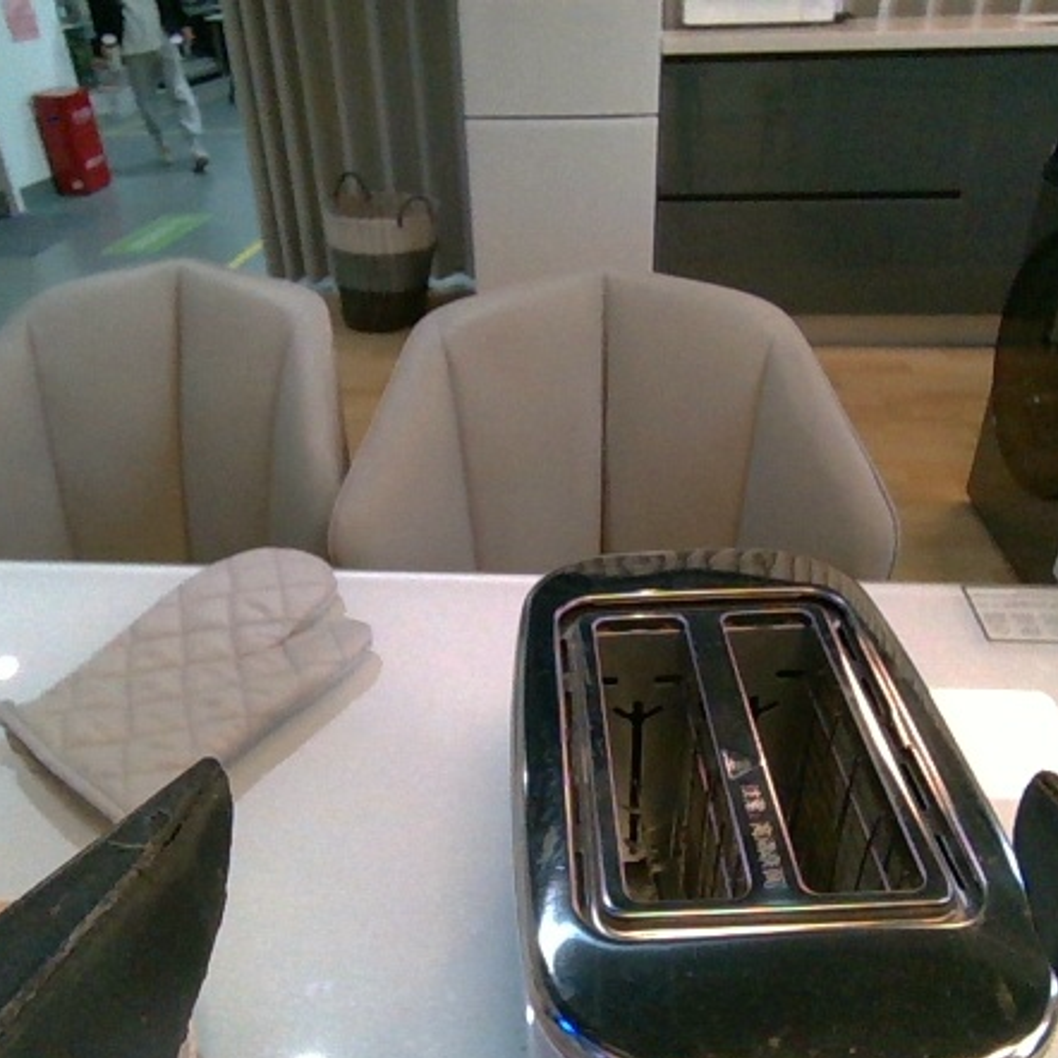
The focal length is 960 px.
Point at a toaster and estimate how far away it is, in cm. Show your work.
Location: (771, 793)
Endpoints: (515, 862), (991, 810)
Size in pixels = √((991 - 515)² + (862 - 810)²) = 479 px
True size ≈ 15.2 cm
Distance from the camera = focal length × true size / size in pixels = 960 × 15.2 / 479 = 30.5 cm
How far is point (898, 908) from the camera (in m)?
0.27
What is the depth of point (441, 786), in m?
0.58
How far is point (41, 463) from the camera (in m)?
0.98
